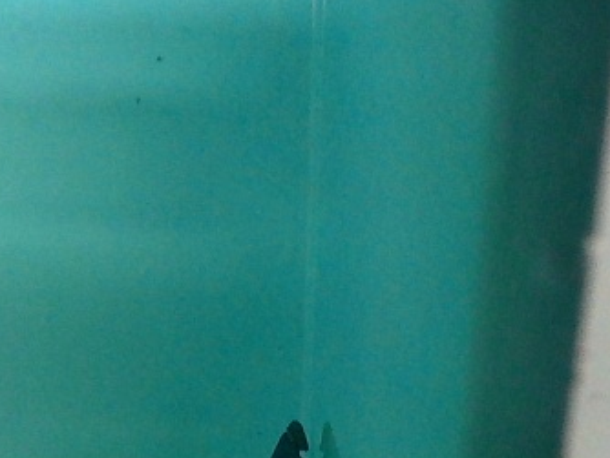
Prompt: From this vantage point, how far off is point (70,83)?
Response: 5.1 inches

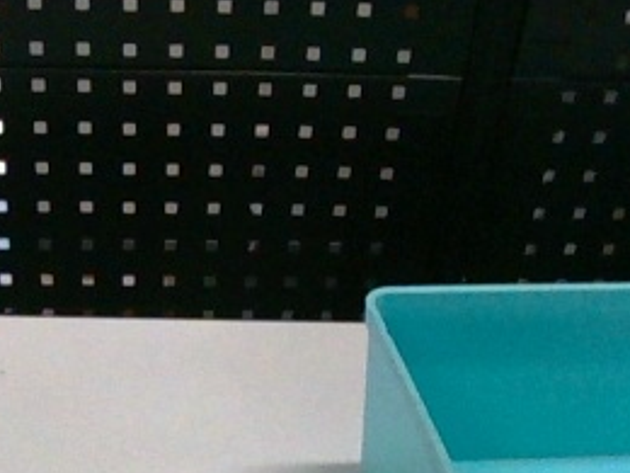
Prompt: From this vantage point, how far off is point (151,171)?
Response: 32.4 inches

